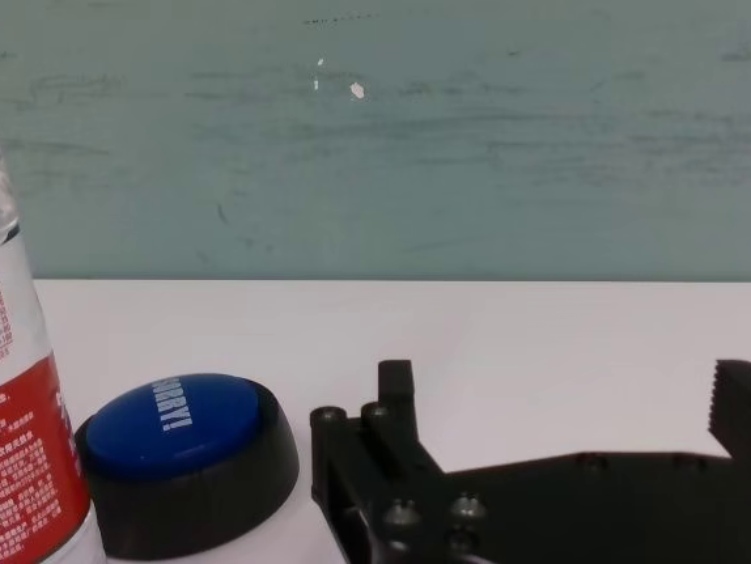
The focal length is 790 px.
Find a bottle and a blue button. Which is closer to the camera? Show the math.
Bottle: pixel (15, 497), depth ~ 21.4 cm
Blue button: pixel (172, 427), depth ~ 28.6 cm
Compare the depths: 21.4 < 28.6
Closer to the camera: bottle
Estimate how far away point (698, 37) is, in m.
0.422
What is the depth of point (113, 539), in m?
0.274
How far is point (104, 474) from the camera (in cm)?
27.8
